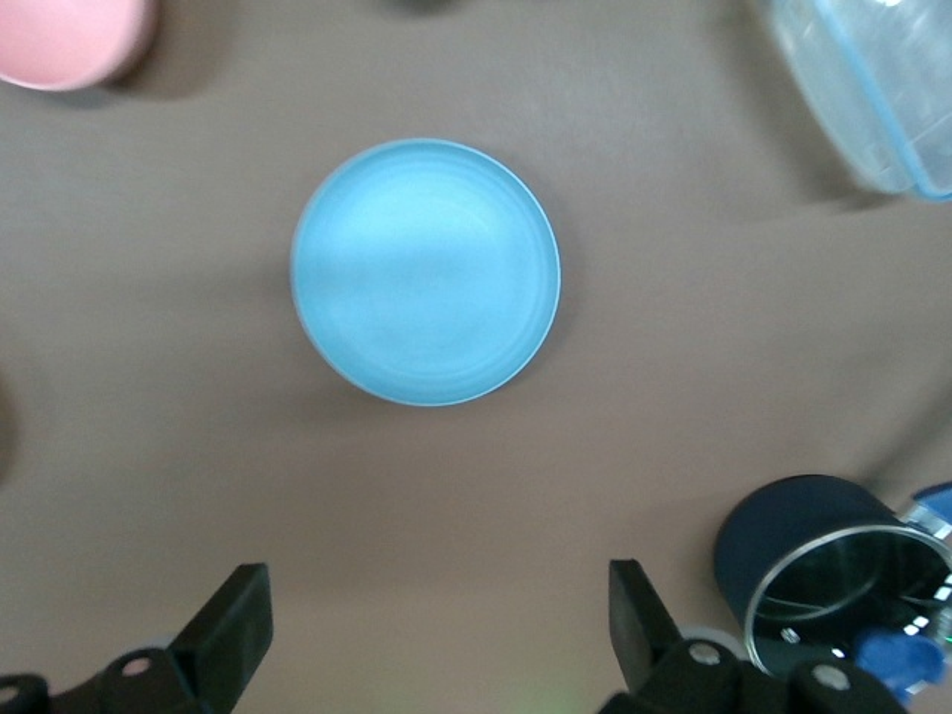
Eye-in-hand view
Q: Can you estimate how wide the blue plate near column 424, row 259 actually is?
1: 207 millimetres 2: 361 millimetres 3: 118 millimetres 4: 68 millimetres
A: 1
